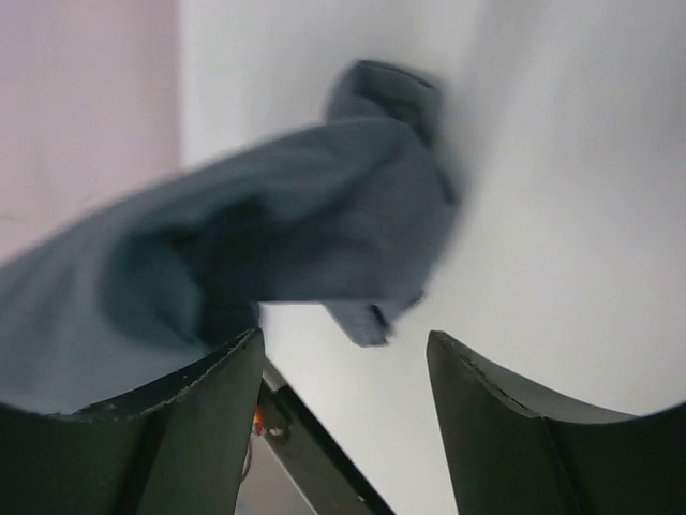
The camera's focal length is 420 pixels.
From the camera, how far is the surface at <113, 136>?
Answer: about 0.625 m
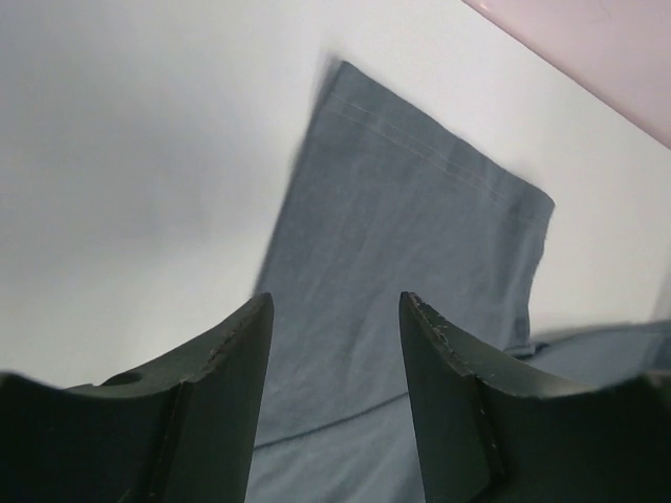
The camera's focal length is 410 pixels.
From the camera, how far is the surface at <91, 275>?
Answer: about 0.154 m
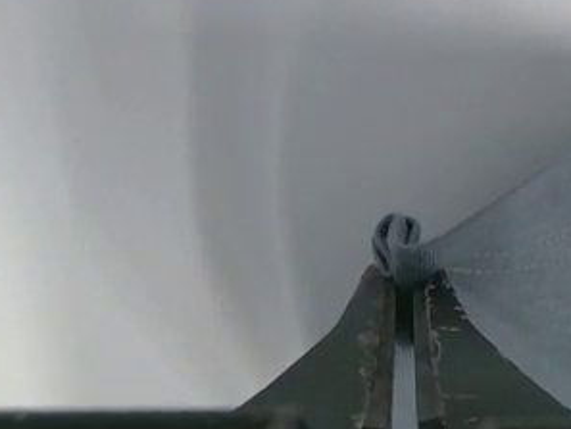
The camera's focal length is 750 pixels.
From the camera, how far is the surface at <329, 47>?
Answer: about 0.235 m
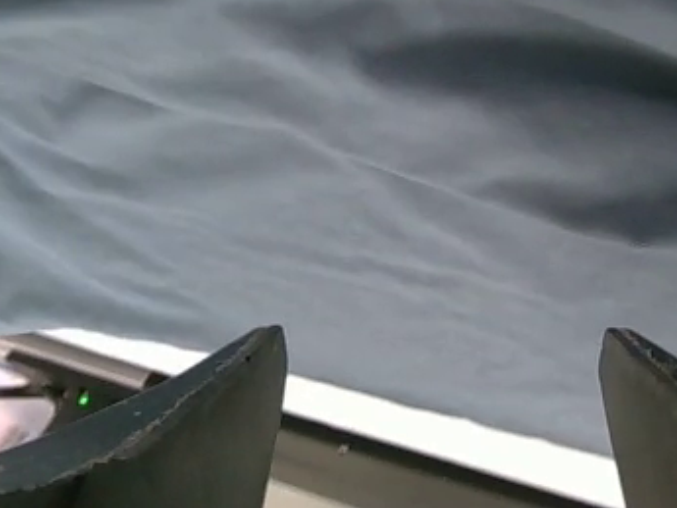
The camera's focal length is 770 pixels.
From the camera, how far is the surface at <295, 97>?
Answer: about 0.241 m
